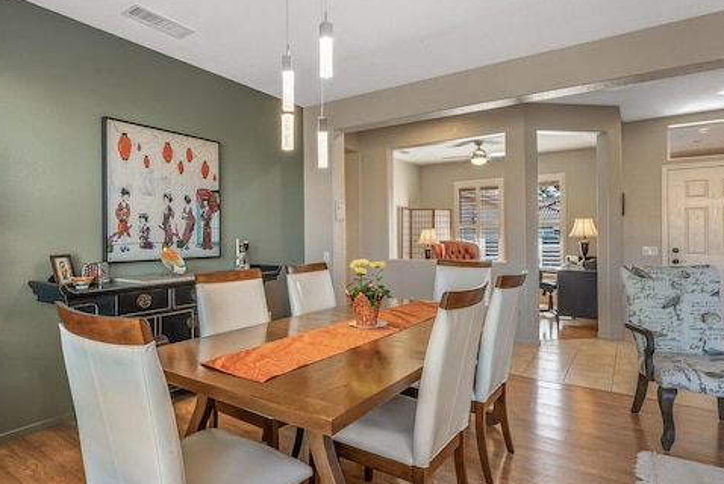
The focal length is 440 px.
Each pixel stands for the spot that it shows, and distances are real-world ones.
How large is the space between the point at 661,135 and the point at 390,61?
4321 mm

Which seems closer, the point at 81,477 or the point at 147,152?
the point at 81,477

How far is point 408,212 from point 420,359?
6.59 metres

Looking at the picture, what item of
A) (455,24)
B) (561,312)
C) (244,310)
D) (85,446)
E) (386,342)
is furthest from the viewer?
(561,312)

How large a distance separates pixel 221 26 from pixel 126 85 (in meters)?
0.86

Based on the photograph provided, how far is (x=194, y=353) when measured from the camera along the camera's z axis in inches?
71.0

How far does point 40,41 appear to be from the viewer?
8.52 ft

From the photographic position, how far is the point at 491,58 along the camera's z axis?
11.7ft

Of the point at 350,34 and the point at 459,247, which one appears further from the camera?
the point at 459,247

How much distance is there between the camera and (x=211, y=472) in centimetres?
135

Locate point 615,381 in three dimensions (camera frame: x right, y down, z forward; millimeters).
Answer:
(2098, 1172, 3850)

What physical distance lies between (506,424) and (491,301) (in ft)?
2.61

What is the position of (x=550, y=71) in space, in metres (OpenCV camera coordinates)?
(1.41, -1.29, 3.46)

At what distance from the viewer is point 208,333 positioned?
7.44 ft

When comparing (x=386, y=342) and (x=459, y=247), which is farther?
(x=459, y=247)

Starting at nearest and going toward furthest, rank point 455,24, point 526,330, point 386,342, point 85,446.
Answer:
point 85,446 → point 386,342 → point 455,24 → point 526,330

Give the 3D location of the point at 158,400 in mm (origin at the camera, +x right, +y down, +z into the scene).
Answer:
(-505, 391, 1033)

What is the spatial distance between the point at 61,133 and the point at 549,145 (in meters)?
7.04

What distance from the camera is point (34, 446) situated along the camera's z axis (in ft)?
7.86

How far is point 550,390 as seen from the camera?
3613 mm

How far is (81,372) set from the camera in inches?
45.2

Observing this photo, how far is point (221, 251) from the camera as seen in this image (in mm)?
3869

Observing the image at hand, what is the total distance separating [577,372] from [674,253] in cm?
296
